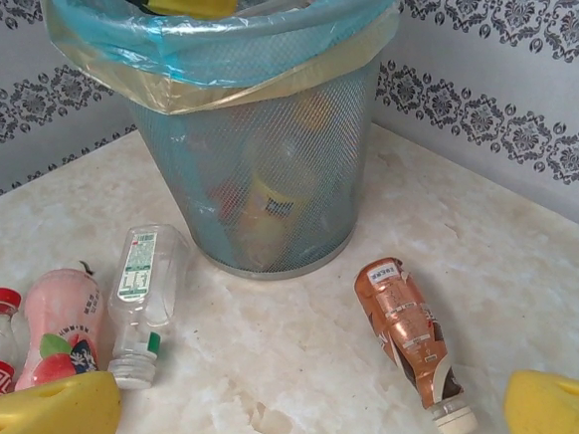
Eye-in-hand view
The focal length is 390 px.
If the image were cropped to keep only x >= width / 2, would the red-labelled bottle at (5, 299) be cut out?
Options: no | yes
yes
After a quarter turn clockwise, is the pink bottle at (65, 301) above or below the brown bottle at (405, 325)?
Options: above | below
above
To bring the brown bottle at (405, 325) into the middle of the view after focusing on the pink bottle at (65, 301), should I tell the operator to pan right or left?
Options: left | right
right
